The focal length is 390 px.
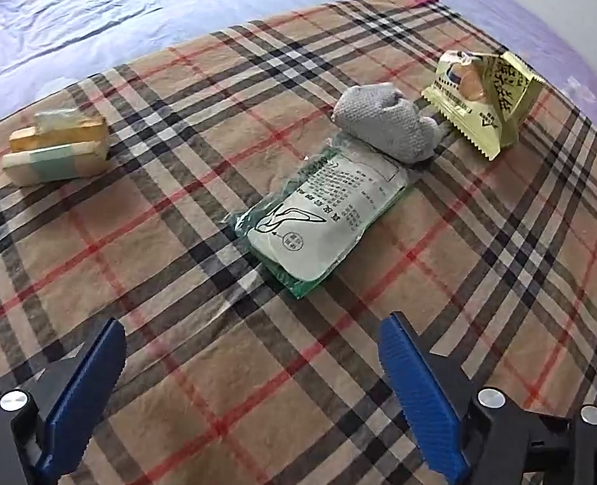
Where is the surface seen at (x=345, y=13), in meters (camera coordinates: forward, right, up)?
(0.268, 0.042, 0.178)

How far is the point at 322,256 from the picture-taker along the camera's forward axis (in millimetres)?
143

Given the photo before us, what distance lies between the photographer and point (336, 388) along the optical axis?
133 millimetres

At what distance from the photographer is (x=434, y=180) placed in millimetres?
187

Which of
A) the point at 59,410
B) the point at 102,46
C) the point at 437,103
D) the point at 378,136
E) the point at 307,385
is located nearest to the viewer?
the point at 59,410

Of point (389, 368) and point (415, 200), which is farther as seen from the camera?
point (415, 200)

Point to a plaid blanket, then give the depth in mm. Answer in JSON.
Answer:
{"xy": [192, 371], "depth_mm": 128}

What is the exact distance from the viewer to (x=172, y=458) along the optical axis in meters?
0.111

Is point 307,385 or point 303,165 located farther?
point 303,165

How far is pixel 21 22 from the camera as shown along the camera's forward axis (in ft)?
1.835

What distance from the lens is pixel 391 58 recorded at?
241 millimetres

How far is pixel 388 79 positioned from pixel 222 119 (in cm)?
11.2

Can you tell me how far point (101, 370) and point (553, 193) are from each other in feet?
0.807

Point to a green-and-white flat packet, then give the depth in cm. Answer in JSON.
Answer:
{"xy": [322, 211], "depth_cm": 15.1}

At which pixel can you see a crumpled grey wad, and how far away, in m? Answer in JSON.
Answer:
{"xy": [387, 124], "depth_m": 0.174}

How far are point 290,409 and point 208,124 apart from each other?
0.138 metres

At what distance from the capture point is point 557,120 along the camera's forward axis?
0.247 metres

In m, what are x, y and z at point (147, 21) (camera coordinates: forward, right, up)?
(0.594, -0.270, 0.405)

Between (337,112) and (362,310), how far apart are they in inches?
3.73

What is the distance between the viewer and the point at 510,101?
19.4cm

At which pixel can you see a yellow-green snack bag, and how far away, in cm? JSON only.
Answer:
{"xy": [487, 97], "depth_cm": 18.5}
